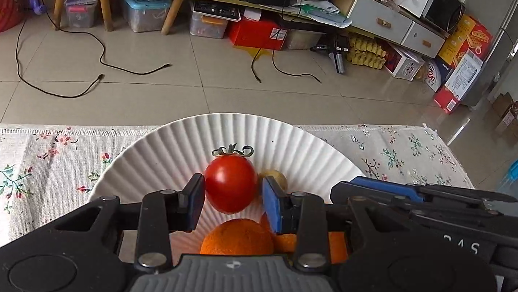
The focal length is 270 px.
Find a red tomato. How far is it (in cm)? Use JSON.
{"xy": [230, 177], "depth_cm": 14.4}
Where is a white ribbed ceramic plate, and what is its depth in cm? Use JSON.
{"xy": [161, 161], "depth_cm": 16.9}
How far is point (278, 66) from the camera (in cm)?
105.6
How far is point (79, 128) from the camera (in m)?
0.204
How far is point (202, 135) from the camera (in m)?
0.190
